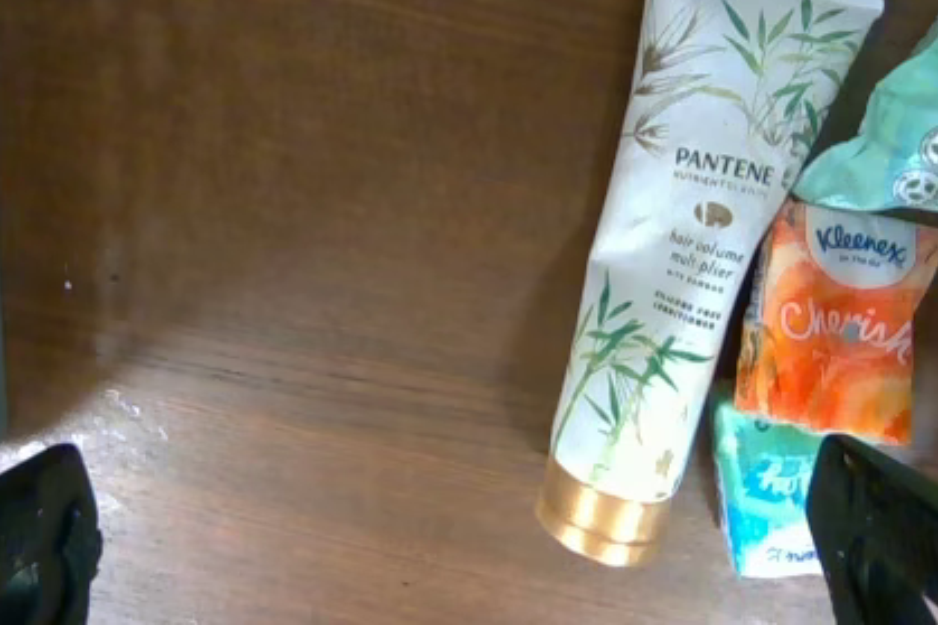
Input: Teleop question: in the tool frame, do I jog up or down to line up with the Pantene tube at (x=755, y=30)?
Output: Up.
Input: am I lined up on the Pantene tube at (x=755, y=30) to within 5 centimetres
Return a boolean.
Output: false
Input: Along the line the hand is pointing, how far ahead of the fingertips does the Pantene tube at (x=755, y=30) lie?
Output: Roughly 16.8 centimetres.
